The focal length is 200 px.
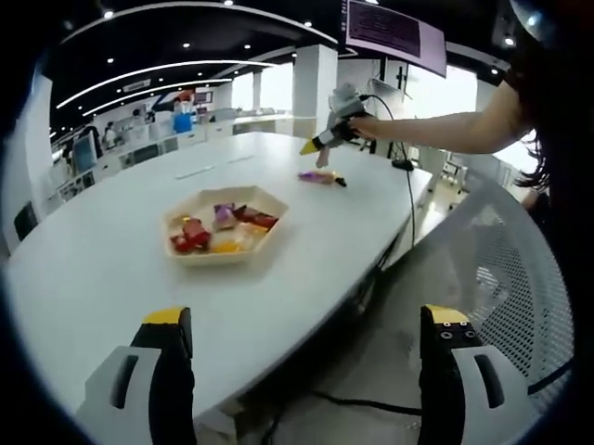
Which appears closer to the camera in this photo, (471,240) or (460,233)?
(471,240)

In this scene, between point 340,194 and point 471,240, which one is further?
point 340,194

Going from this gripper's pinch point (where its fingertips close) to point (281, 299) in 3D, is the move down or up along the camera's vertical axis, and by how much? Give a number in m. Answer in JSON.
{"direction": "down", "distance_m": 0.032}

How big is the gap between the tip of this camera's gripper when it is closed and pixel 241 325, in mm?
94

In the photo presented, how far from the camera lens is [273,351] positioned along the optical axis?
0.153 meters

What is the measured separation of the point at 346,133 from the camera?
37.2cm

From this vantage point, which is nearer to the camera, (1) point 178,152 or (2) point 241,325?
(2) point 241,325

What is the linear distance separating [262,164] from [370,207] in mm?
382

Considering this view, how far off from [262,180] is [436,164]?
230.8 cm

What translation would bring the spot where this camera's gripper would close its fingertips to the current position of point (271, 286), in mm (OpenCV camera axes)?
(-37, 21, 95)

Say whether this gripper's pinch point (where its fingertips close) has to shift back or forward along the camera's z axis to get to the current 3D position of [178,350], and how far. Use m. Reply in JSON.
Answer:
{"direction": "back", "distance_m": 0.062}

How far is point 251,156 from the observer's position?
2.254ft

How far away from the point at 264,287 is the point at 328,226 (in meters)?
0.156

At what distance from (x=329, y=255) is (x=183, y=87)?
891.1 centimetres

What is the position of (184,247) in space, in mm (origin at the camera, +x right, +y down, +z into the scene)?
(-169, 31, 236)

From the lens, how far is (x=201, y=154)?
2.487 feet

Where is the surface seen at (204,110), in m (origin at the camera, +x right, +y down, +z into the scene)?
(-2.741, -3.122, 4.176)

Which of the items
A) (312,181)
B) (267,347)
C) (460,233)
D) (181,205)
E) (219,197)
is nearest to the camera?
(267,347)

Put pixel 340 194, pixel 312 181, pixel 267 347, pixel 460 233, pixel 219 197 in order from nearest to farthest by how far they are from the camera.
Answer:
pixel 267 347
pixel 460 233
pixel 219 197
pixel 340 194
pixel 312 181

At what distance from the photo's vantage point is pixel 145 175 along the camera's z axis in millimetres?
569

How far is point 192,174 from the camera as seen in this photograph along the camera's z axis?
53.5 cm

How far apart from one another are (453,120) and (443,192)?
3.164 meters

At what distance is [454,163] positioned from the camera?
2.804 metres

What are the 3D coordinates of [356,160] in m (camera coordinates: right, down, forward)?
(0.192, -0.239, 0.685)

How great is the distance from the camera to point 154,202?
381 millimetres

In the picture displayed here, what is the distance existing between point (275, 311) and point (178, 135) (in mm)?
2484

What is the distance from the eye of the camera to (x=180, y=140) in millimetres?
1857
